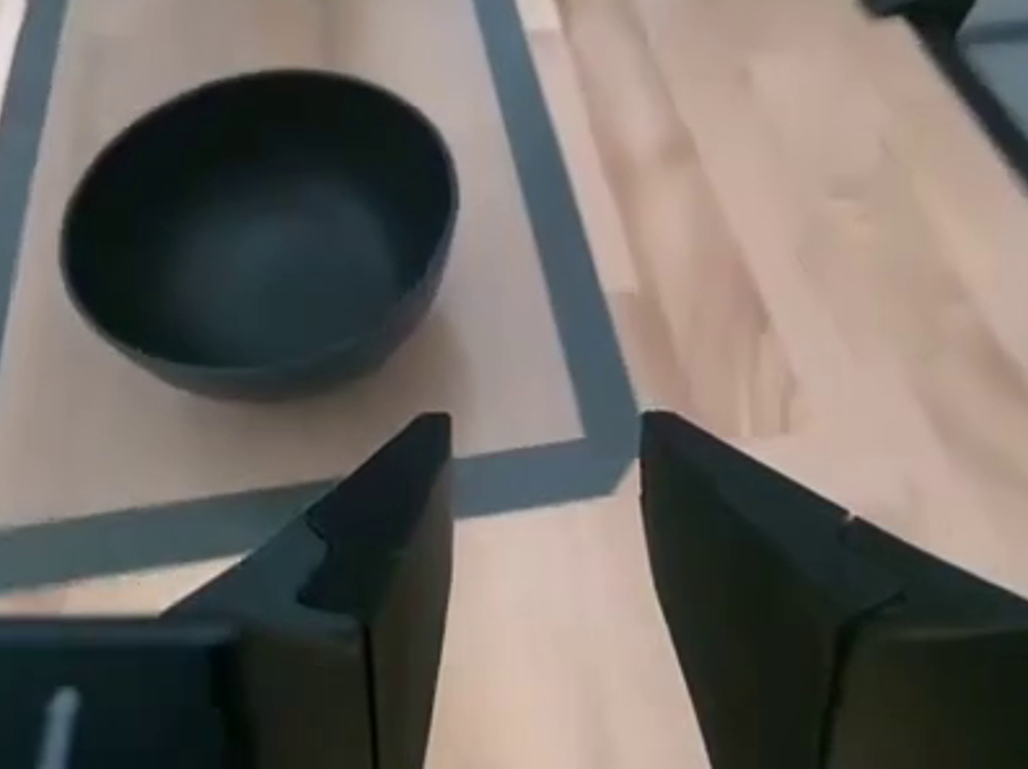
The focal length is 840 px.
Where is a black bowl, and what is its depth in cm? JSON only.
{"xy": [262, 226], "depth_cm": 36.6}
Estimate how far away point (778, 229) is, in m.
0.398
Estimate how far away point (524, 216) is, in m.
0.407
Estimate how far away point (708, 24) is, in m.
0.485
